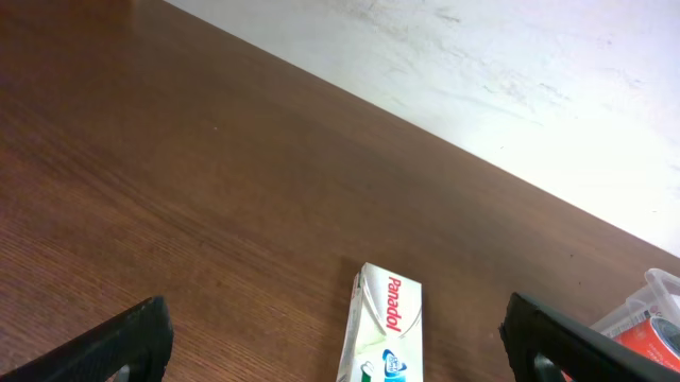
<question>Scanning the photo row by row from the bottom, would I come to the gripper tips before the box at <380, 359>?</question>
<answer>no</answer>
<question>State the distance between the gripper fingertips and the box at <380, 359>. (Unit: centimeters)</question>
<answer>roughly 15 centimeters</answer>
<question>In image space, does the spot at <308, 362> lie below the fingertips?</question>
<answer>yes</answer>
